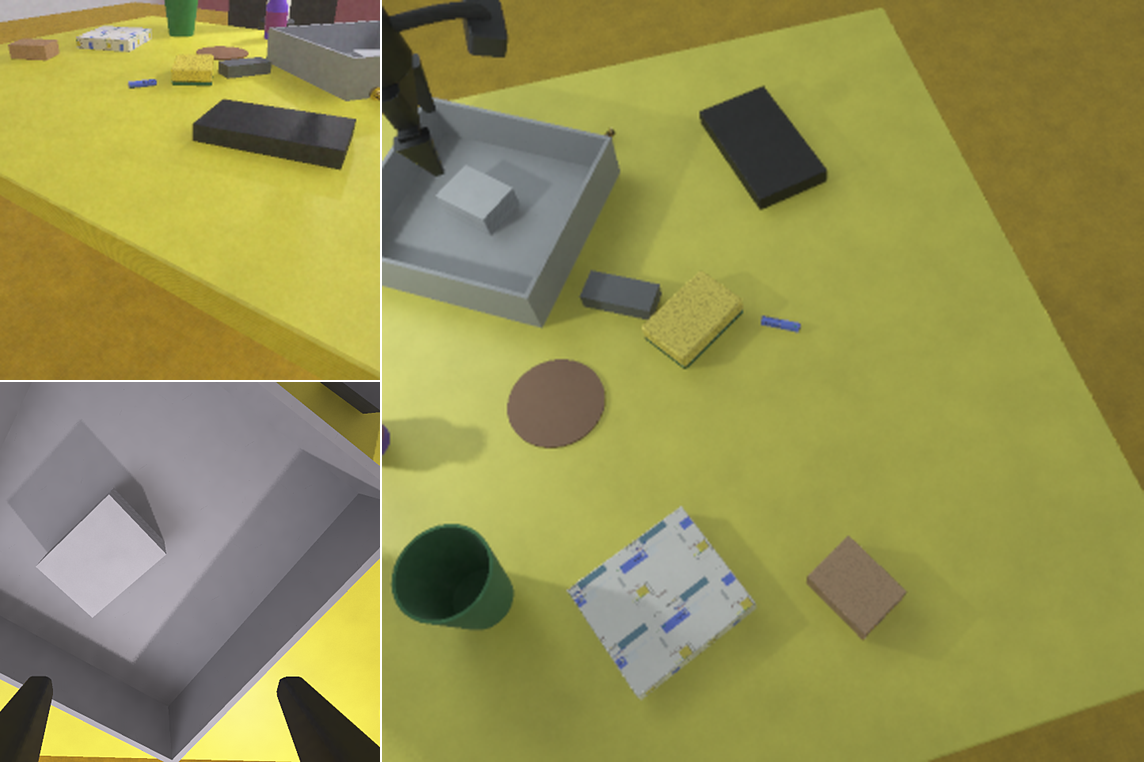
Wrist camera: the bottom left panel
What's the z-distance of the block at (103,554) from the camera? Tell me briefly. Maybe 22.8 centimeters.
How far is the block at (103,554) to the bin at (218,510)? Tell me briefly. 9.1 centimeters
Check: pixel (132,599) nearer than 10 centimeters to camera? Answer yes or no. No.
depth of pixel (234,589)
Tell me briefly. Close to 28.3 centimeters.
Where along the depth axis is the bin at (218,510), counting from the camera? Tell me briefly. The depth is 25.8 centimeters.
